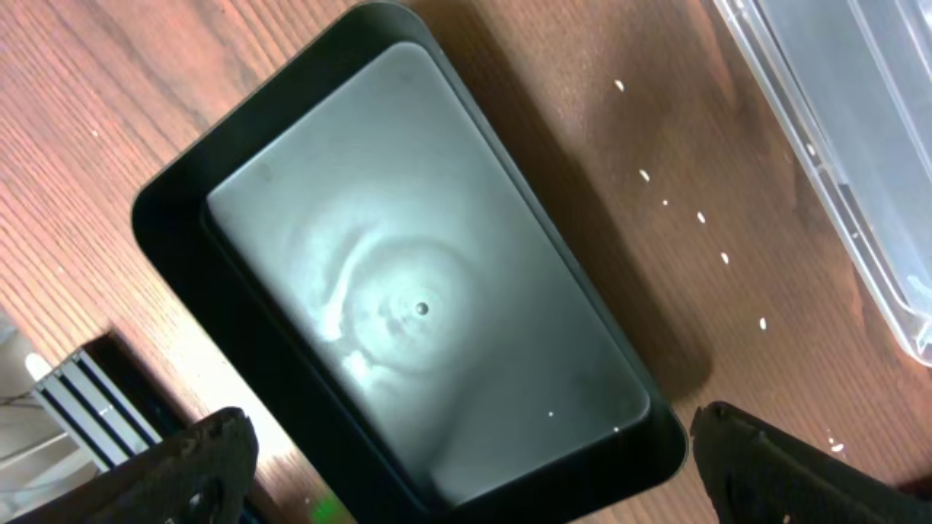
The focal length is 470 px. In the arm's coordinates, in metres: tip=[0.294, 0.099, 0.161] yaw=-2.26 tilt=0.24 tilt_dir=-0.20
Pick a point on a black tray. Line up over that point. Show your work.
Black tray: at (354, 246)
Spot straight below the gripper: (503, 250)
Error right in the image ≈ -0.085 m
Error up in the image ≈ -0.001 m
Image right, in the arm's axes = (cos(yaw), sin(yaw)) = (cos(-2.26), sin(-2.26)) = (-0.636, -0.772)
Image up, in the arm's axes = (-sin(yaw), cos(yaw)) = (0.772, -0.636)
Move = error right × image right + error up × image up = -0.085 × (-0.636, -0.772) + (-0.001) × (0.772, -0.636) = (0.053, 0.066) m
Goal = tip + move = (0.294, 0.099) + (0.053, 0.066) = (0.347, 0.165) m
Length of the move = √(0.053² + 0.066²) = 0.085 m
Lined up before the move (within 0.02 m)? 0.085 ≥ 0.02, so no
